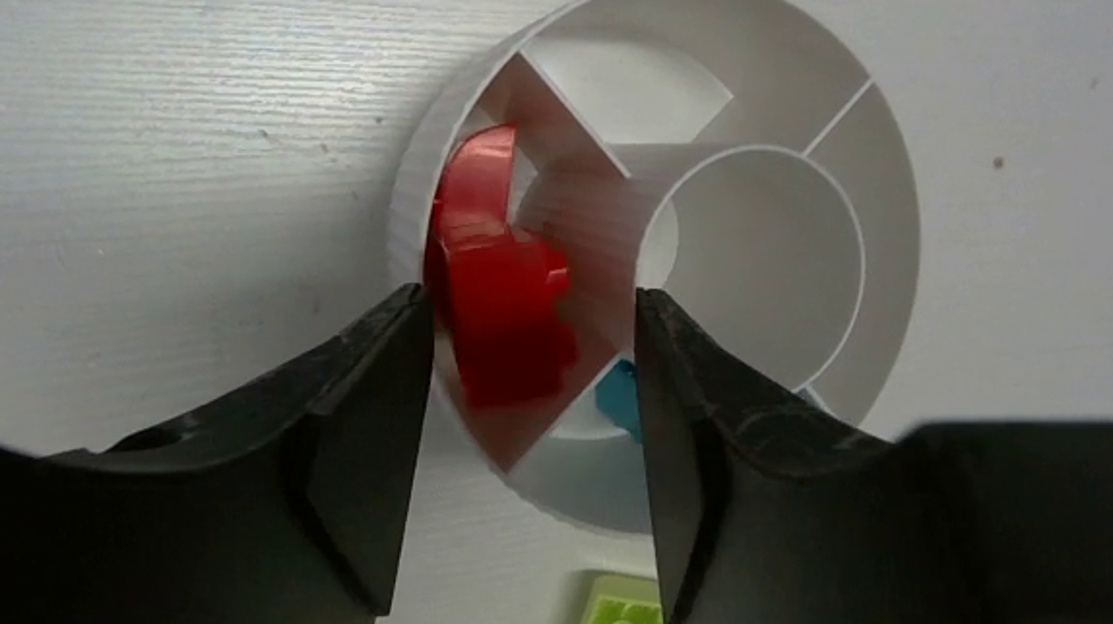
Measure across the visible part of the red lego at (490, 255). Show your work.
Real span ≈ 6.4 cm
Edges: (455, 152), (540, 402)
Span in the image = √((540 − 455)² + (402 − 152)²) = 264 px
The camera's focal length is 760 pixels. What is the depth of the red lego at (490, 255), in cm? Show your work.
Distance = focal length × real span ÷ span in the image = 760 × 6.4 ÷ 264 = 18.4 cm
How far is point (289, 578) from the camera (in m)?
0.075
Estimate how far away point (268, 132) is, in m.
0.248
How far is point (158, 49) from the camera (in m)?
0.235
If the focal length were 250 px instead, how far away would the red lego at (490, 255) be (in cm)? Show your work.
Distance = focal length × real span ÷ span in the image = 250 × 6.4 ÷ 264 = 6.1 cm
